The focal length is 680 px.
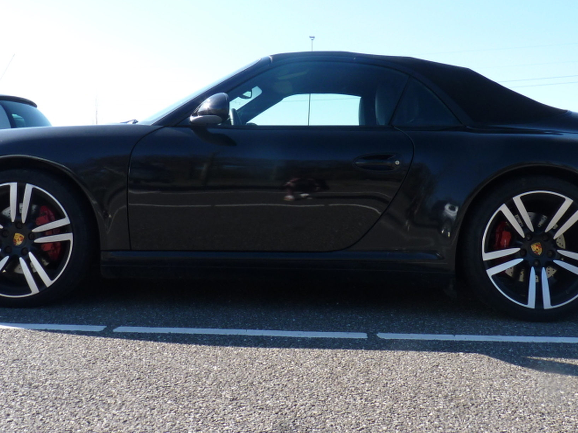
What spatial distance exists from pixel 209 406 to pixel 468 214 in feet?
6.11

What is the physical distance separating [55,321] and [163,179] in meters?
0.87

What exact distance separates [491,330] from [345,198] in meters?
0.95

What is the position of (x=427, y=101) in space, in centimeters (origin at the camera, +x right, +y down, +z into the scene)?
(76, -63, 369)

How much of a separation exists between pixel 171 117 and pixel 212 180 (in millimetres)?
452

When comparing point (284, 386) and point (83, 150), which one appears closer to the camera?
point (284, 386)

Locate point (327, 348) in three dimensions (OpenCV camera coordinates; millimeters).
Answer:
(160, 549, 2892)

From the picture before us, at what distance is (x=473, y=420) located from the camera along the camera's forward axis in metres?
2.11

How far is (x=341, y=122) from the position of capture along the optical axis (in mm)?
3660

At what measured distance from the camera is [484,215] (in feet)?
11.4

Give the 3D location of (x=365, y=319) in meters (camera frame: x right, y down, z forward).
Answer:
(0.38, 0.51, 3.45)

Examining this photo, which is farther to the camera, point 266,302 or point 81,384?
point 266,302

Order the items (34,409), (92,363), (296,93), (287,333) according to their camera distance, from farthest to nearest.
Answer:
(296,93) > (287,333) > (92,363) > (34,409)

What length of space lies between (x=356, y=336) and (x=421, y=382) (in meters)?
0.66

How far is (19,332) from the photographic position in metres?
3.12

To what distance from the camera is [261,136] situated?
3565mm

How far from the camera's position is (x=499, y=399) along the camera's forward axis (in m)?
2.30

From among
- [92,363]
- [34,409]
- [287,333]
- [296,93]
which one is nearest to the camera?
[34,409]

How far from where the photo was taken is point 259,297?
394 centimetres

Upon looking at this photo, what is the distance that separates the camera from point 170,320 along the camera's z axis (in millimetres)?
3380

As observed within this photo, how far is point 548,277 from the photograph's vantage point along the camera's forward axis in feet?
11.6

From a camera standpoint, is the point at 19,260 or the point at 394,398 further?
the point at 19,260

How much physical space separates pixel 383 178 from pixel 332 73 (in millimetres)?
731
